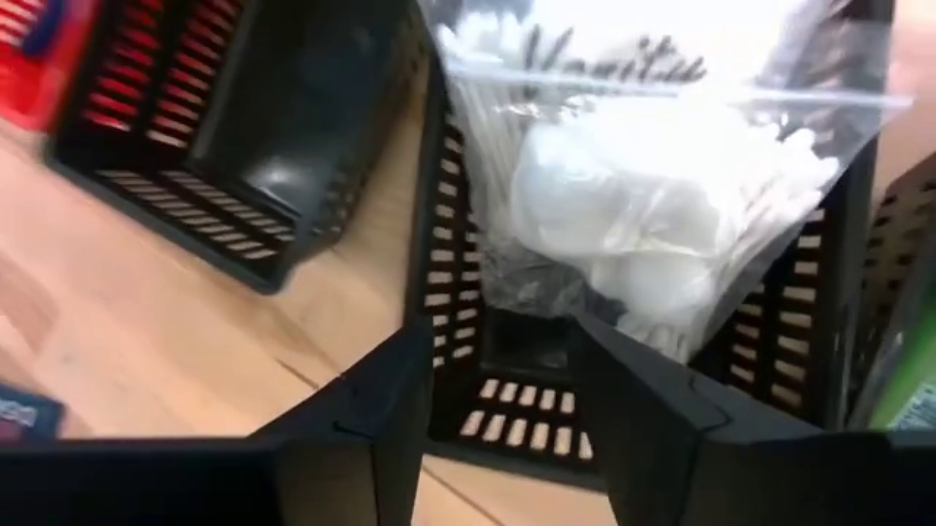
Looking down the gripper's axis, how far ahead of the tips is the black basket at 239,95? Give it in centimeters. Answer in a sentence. Ignoring sideways offset, the black basket at 239,95 is ahead of the fingertips along the gripper's axis by 13.3 centimeters.
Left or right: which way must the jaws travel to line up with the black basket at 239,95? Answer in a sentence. To grasp the black basket at 239,95, the jaws have to slide left.
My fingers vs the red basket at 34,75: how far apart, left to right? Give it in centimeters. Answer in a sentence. To line the gripper up with the red basket at 34,75, it needs to move 22.1 centimeters to the left.
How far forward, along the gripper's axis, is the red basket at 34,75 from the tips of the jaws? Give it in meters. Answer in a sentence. Ignoring sideways offset, the red basket at 34,75 is ahead of the fingertips along the gripper's axis by 0.151 meters.
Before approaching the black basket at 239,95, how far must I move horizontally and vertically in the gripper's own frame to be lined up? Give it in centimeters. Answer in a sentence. To line the gripper up with the black basket at 239,95 in its own frame, it should move 11.5 centimeters to the left and 5.1 centimeters up.
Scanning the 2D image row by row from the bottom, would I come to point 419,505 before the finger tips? Yes.
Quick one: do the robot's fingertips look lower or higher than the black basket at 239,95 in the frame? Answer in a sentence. The robot's fingertips are lower in the frame.
